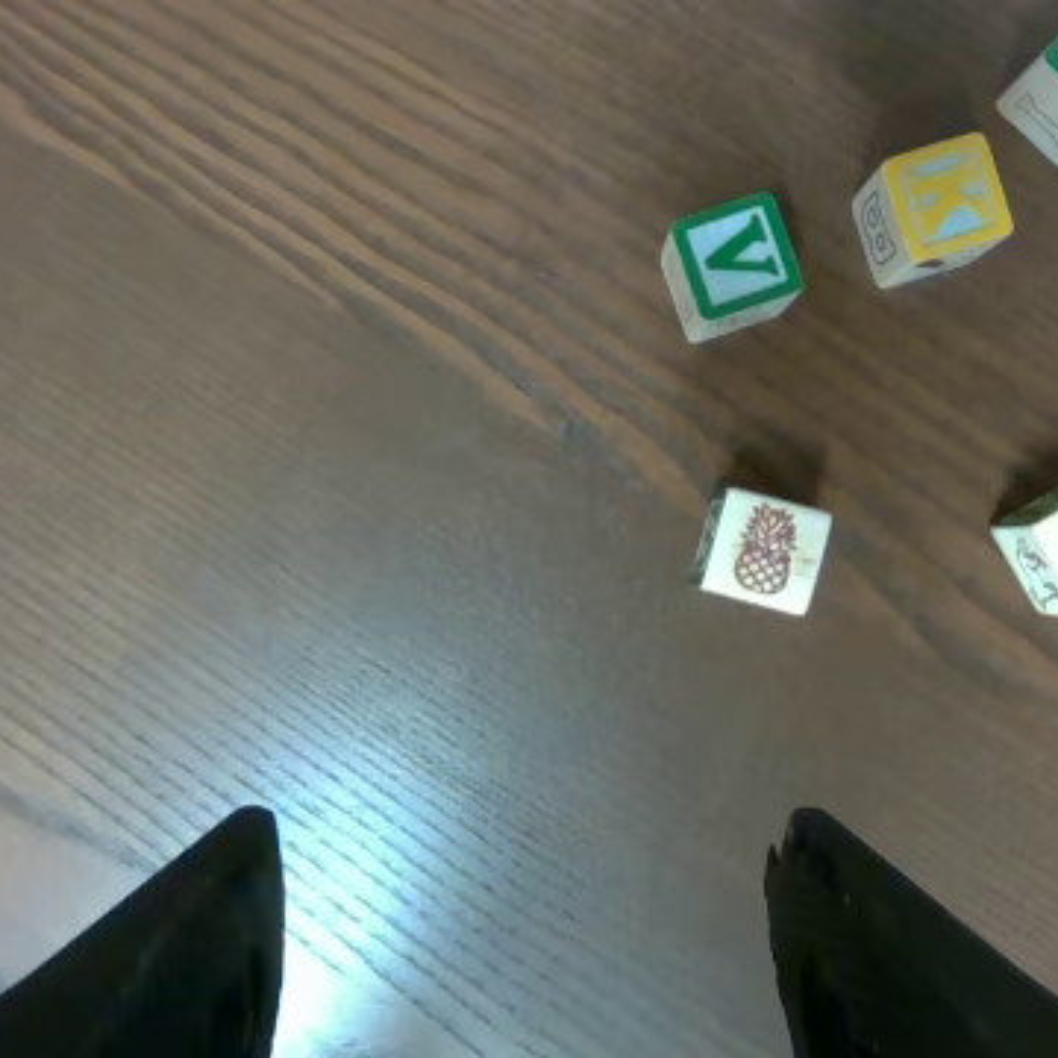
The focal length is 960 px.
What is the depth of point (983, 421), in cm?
29.2
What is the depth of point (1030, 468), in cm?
29.1
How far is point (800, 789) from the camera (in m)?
0.293
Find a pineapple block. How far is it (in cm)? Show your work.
Pixel: (762, 542)
Edges: (702, 534), (818, 566)
Apparent size = √((818 - 702)² + (566 - 534)²) = 120 px
Actual size ≈ 3.3 cm
Depth = focal length × actual size / apparent size = 960 × 3.3 / 120 = 26.4 cm
